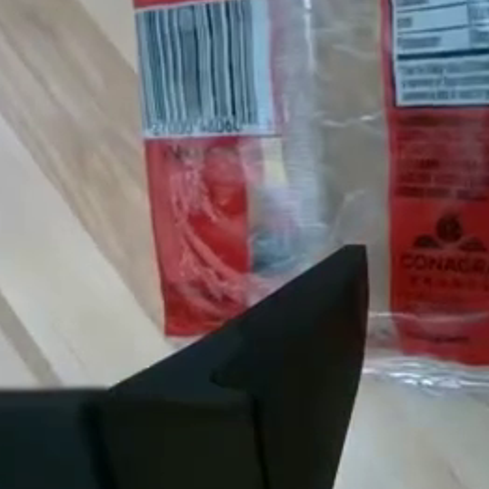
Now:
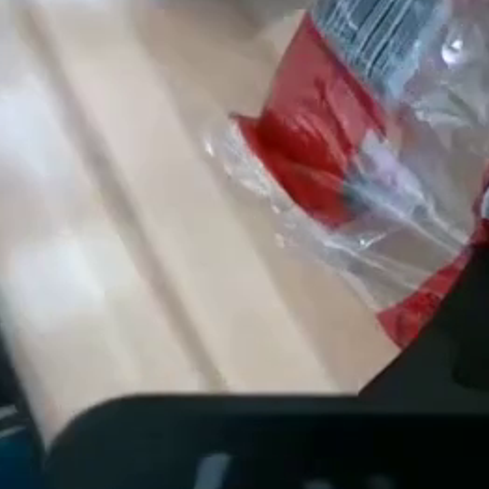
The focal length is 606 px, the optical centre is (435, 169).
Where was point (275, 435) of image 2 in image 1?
on the gripper
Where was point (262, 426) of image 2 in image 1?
on the gripper
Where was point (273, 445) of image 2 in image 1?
on the gripper
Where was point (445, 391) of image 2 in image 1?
on the gripper
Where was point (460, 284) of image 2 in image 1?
on the gripper
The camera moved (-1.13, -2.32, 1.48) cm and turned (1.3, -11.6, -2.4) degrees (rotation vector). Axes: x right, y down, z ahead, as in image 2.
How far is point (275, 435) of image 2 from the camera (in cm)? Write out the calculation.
Same point in image 1: it moves with the camera, so can't triangulate
Estimated depth: about 3.4 cm
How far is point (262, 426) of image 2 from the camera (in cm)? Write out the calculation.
Same point in image 1: it moves with the camera, so can't triangulate
Estimated depth: about 3.4 cm
